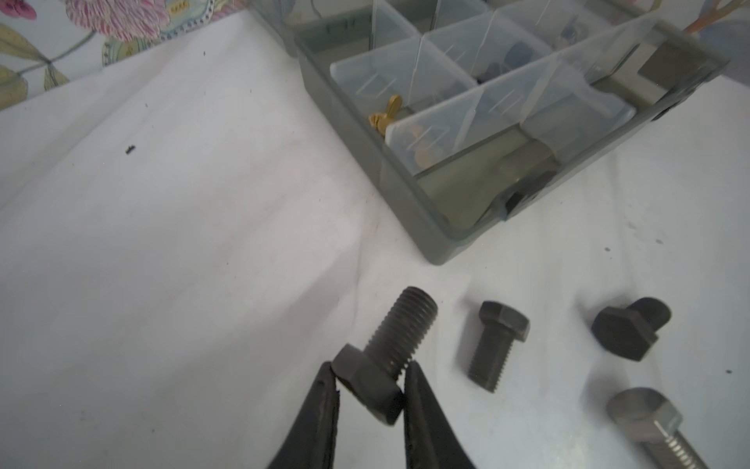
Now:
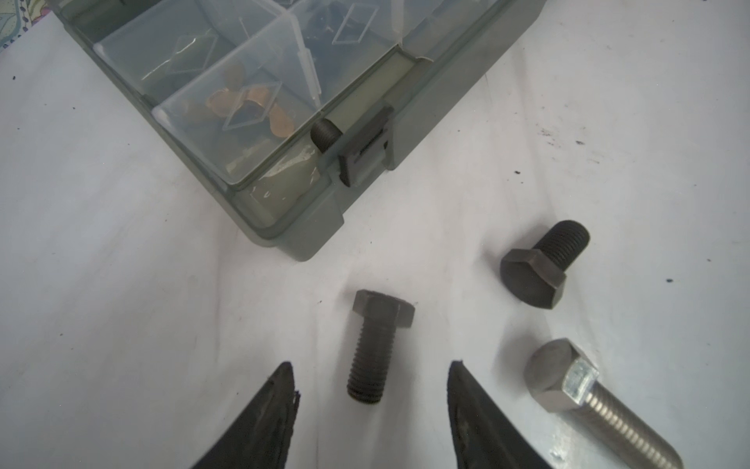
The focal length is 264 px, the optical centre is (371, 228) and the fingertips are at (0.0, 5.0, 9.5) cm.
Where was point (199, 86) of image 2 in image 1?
[418, 119]
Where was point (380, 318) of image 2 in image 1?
[512, 327]
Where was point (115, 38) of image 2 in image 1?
[344, 64]
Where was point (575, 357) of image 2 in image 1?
[663, 401]
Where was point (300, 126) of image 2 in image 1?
[435, 162]
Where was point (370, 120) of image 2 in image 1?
[540, 176]
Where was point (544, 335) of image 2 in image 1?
[624, 382]
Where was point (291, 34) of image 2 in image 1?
[473, 100]
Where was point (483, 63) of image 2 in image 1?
[592, 159]
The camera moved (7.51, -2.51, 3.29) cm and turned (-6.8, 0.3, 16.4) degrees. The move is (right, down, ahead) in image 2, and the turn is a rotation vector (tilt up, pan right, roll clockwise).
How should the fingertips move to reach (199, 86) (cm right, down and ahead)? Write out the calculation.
In image 1: (418, 119)
Lens distortion: small
Corrected for the turn = (418, 119) rotated by (6.8, -0.3, -16.4) degrees = (380, 71)
Shift in x = 380 - 199 = 181 px
Pixels from centre = 380 - 371 = 9 px
Depth = (focal length · move right - pixels from centre · move ahead) / shift = (264 · 7.51 - 9 · 3.29) / 181 = (1982.64 - 29.61) / 181 = 1953.03 / 181 = 10.8 cm
Right of the camera ≈ -7.1 cm
Down from the camera ≈ -5.5 cm
Offset = (right, down, depth) - fingertips = (-7.1, -5.5, 10.8) - (0.0, 5.0, 9.5) = (-7.1, -10.5, 1.3) cm
Between the fingers? no
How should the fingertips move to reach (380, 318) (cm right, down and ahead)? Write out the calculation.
In image 1: (512, 327)
Lens distortion: small
Corrected for the turn = (512, 327) rotated by (6.8, -0.3, -16.4) degrees = (524, 251)
Shift in x = 524 - 380 = 144 px
Pixels from centre = 524 - 371 = 153 px
Depth = (focal length · move right - pixels from centre · move ahead) / shift = (264 · 7.51 - 153 · 3.29) / 144 = (1982.64 - 503.37) / 144 = 1479.27 / 144 = 10.3 cm
Right of the camera ≈ 0.4 cm
Down from the camera ≈ 3.3 cm
Offset = (right, down, depth) - fingertips = (0.4, 3.3, 10.3) - (0.0, 5.0, 9.5) = (0.4, -1.7, 0.8) cm
Between the fingers? maybe
